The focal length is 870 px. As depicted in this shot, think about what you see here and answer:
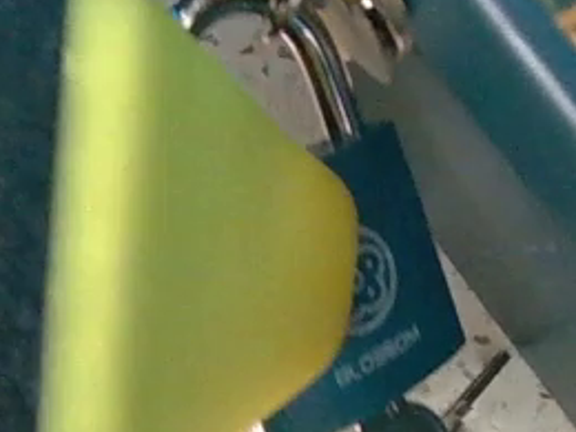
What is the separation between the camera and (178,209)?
0.165 feet

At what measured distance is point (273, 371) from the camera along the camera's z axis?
65mm

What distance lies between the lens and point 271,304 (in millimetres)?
64

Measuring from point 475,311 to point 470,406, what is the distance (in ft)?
0.044

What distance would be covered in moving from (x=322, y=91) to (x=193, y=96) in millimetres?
32

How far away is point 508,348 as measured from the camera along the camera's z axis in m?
0.123

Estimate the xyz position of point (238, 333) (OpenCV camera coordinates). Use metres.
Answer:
(-0.003, 0.008, 0.059)

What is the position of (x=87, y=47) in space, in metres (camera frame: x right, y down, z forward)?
(-0.011, -0.009, 0.046)

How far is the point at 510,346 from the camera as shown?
12.3 cm

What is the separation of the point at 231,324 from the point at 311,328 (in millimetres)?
15

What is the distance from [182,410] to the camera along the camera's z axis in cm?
5.2

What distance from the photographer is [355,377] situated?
8.2 centimetres

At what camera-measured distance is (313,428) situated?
0.080 m

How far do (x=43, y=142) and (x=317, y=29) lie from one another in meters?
0.042

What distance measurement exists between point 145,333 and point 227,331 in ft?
0.035

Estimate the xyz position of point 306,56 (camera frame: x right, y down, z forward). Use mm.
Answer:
(2, -15, 81)

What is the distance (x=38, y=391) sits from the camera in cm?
4.4
